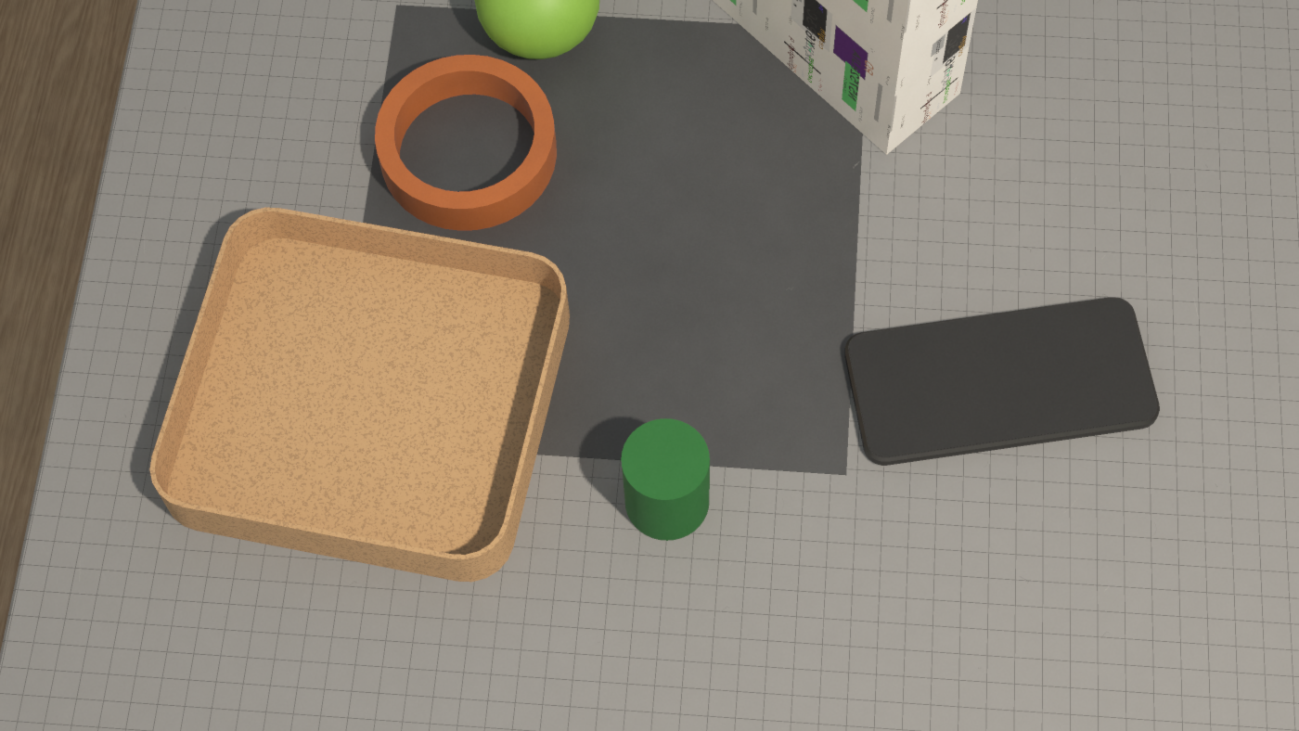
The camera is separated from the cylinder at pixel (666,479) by 1086 mm.
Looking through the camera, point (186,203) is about 1221 mm away.
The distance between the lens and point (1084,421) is 1145 mm.
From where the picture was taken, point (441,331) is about 1181 mm away.
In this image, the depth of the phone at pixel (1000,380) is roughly 1155 mm.
